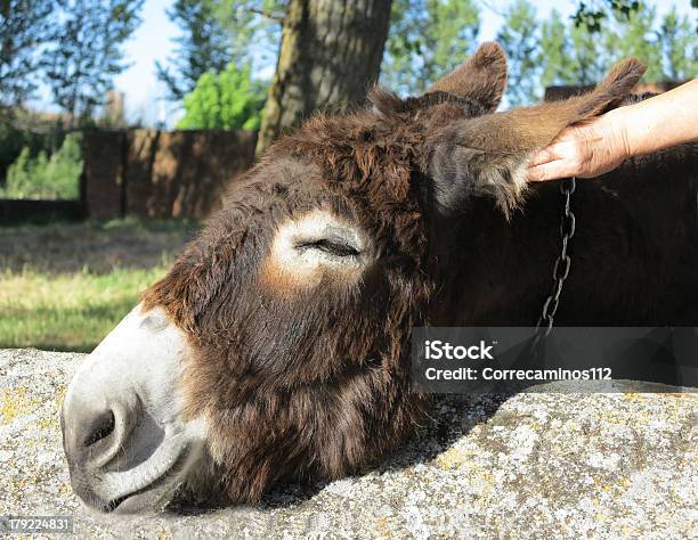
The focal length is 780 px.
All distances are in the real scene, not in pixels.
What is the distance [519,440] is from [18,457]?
1.62 metres

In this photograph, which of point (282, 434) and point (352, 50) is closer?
point (282, 434)

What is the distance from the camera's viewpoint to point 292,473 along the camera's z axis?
2391mm

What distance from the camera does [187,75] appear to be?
47031 millimetres

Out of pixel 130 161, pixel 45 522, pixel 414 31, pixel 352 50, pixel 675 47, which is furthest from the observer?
pixel 414 31

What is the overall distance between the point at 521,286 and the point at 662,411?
617mm

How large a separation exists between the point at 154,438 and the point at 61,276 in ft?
28.5

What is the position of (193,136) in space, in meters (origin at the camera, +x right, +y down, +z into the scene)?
(-4.14, -3.56, 20.75)

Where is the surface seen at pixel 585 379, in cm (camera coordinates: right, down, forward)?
(83, 39, 274)

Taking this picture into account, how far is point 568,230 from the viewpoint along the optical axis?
2.76m

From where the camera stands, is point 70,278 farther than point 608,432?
Yes

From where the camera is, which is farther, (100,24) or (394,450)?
(100,24)

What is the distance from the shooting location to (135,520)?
2203 millimetres

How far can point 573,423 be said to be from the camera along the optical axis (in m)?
2.40

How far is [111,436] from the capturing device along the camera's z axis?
7.13 ft

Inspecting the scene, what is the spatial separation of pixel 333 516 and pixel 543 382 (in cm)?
100

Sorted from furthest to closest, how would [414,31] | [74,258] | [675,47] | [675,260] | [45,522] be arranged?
[414,31], [675,47], [74,258], [675,260], [45,522]

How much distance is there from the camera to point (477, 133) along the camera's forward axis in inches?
98.4

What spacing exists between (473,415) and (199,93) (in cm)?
3348

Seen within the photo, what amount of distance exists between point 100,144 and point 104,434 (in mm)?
20210

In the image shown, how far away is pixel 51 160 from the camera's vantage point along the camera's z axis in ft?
89.1

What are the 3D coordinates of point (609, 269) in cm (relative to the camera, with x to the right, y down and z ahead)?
(95, 0, 285)

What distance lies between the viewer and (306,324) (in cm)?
237
